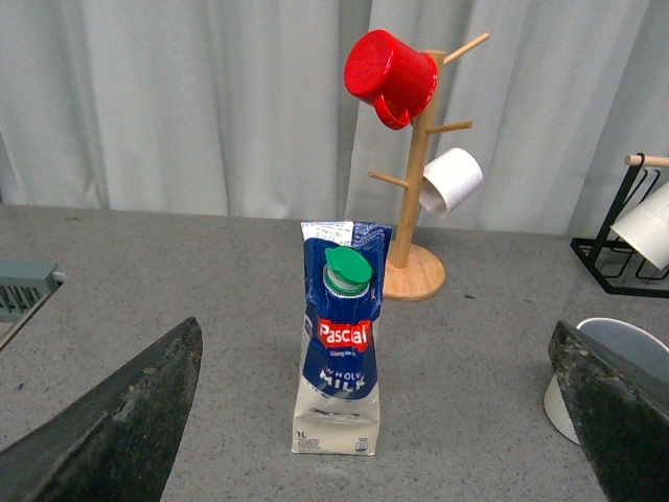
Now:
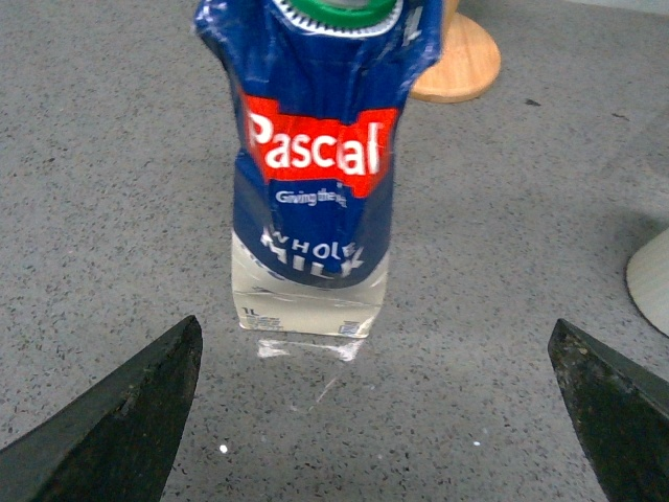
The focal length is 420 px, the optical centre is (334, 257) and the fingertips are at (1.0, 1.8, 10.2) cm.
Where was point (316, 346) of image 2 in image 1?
[341, 462]
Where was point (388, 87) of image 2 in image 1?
[367, 312]
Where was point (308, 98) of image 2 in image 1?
[339, 317]
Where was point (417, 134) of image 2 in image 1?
[395, 322]
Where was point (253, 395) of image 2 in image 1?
[303, 496]
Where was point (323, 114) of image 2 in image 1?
[345, 322]
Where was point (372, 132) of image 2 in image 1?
[363, 328]
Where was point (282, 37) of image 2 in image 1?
[331, 299]
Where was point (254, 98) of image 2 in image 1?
[323, 319]
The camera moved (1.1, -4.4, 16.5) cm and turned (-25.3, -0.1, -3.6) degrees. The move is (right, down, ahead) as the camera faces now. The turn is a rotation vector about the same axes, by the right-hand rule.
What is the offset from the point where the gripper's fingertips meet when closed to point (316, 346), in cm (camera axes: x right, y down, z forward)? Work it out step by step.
Same point in image 1: (341, 462)
Lens distortion: small
Without the rotation = (341, 462) rotated by (25.3, 0.1, 3.6) degrees = (335, 262)
Parallax in y = 262 − 346 = -84 px
Pixels from centre = 262 − 257 = 5 px
Depth = (focal length × move down − pixels from centre × move ahead) / parallax = (420 × (-4.4) − 5 × 16.5) / (-84) = (-1848 − 82.5) / (-84) = -1930.5 / (-84) = 23.0 cm
Right of the camera = (x − centre x) × depth / focal length = (316 − 334) × 23.0 / 420 = -1.0 cm
Down from the camera = (y − centre y) × depth / focal length = (346 − 257) × 23.0 / 420 = 4.9 cm
From the fingertips = (right, down, depth) − fingertips = (-1.0, 4.9, 23.0) − (1.0, 1.8, 10.2) = (-2.0, 3.1, 12.8) cm
Between the fingers? no
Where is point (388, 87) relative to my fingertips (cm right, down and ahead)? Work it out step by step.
Same point in image 1: (367, 312)
Lens distortion: small
Without the rotation = (367, 312) rotated by (25.3, 0.1, 3.6) degrees = (372, 124)
Parallax in y = 124 − 87 = 37 px
Pixels from centre = 124 − 257 = -133 px
Depth = (focal length × move down − pixels from centre × move ahead) / parallax = (420 × (-4.4) − (-133) × 16.5) / 37 = (-1848 − (-2194.5)) / 37 = 346.5 / 37 = 9.4 cm
Right of the camera = (x − centre x) × depth / focal length = (388 − 334) × 9.4 / 420 = 1.2 cm
Down from the camera = (y − centre y) × depth / focal length = (87 − 257) × 9.4 / 420 = -3.8 cm
From the fingertips = (right, down, depth) − fingertips = (1.2, -3.8, 9.4) − (1.0, 1.8, 10.2) = (0.2, -5.6, -0.8) cm
Between the fingers? no
